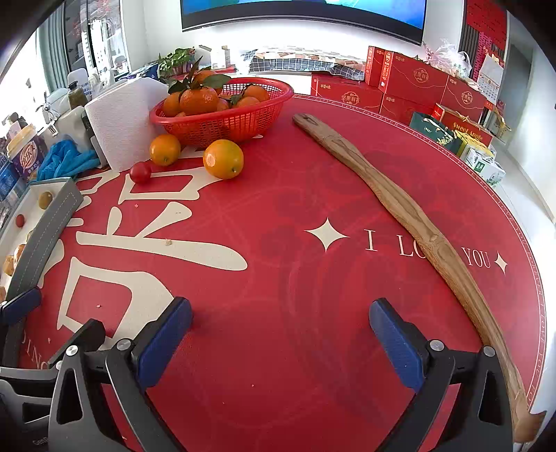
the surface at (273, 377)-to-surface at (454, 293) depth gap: 2.2 cm
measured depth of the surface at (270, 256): 13.4 cm
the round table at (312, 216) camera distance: 15.4 cm
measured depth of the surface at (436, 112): 88.6 cm
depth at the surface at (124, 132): 16.6 cm
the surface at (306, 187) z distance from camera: 17.2 cm
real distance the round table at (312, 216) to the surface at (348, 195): 4.0 cm
